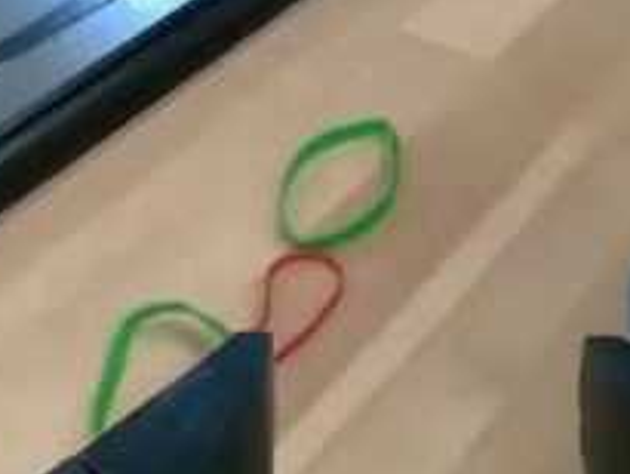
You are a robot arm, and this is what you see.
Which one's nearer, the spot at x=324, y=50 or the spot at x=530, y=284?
Should be the spot at x=530, y=284.
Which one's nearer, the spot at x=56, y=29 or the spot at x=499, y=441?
Should be the spot at x=499, y=441.
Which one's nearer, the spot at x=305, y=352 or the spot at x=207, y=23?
Should be the spot at x=305, y=352.
